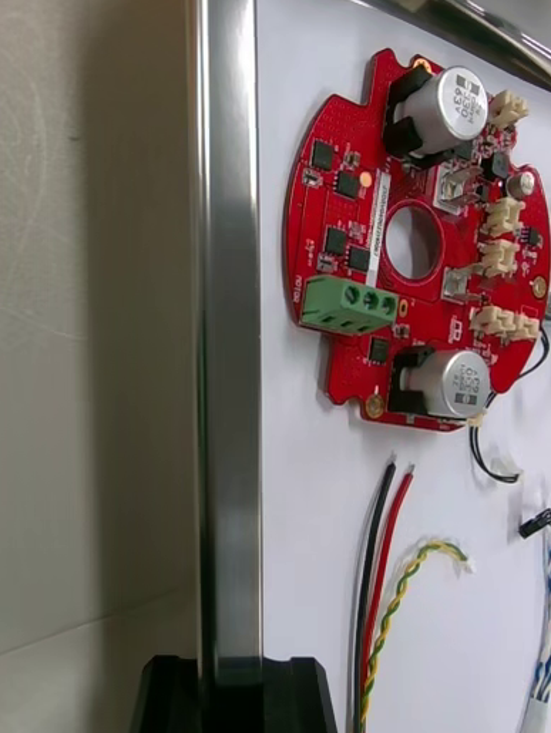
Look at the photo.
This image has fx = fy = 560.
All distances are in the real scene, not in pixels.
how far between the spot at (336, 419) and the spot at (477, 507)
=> Roughly 72 mm.
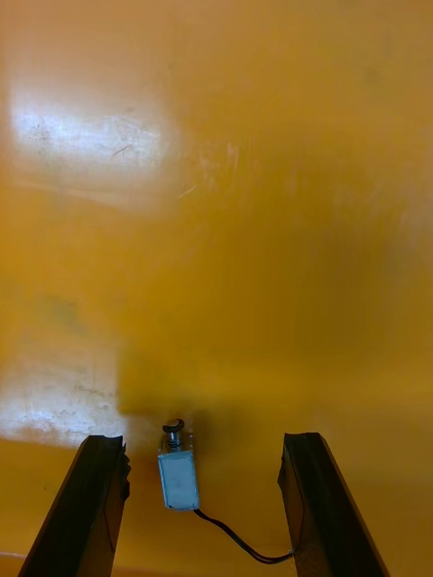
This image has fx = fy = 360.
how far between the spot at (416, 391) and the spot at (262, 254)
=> Roughly 69 mm.
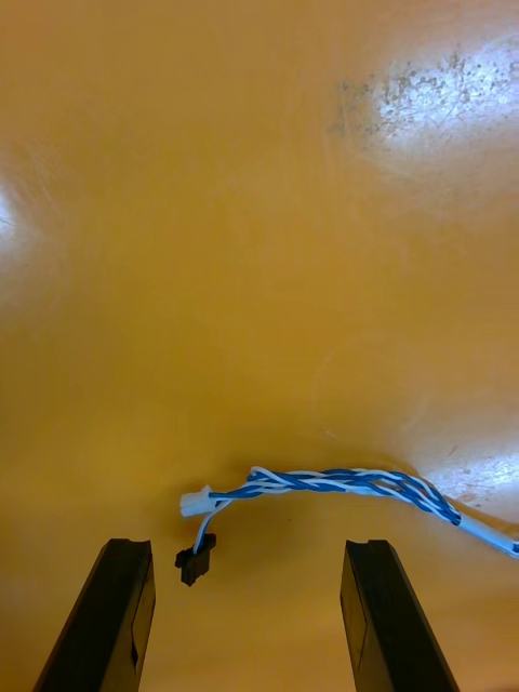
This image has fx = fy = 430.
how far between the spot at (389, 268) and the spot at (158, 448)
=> Roughly 77 mm.
